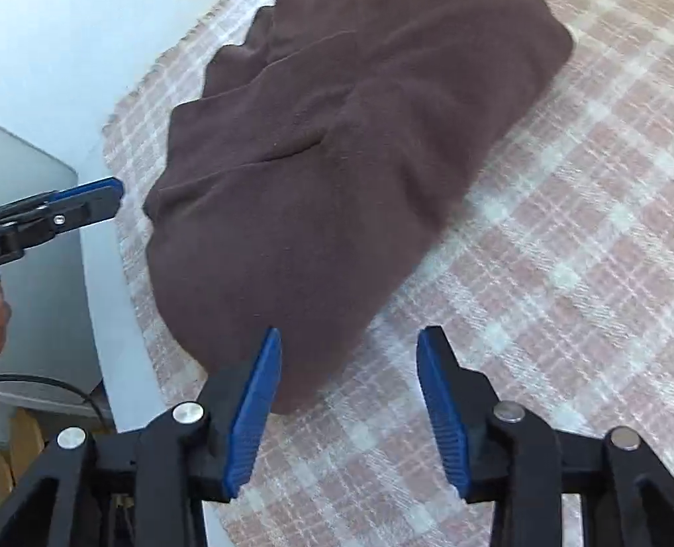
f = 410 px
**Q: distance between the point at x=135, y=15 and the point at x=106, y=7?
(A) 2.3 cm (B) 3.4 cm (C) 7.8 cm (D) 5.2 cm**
(B) 3.4 cm

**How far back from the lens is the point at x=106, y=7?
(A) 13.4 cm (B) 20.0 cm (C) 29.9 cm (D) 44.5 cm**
(C) 29.9 cm

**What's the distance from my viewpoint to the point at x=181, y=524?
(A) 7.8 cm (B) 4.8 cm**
(B) 4.8 cm

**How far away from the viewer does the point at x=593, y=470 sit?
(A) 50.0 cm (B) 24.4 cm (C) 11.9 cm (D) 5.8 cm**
(D) 5.8 cm

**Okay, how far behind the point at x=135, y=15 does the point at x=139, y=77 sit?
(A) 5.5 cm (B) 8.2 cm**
(A) 5.5 cm

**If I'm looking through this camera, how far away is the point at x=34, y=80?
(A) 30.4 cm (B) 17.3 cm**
(A) 30.4 cm

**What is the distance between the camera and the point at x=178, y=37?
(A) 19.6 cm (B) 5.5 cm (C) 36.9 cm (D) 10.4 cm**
(C) 36.9 cm

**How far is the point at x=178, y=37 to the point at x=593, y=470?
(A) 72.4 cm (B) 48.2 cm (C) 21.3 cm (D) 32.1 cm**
(B) 48.2 cm

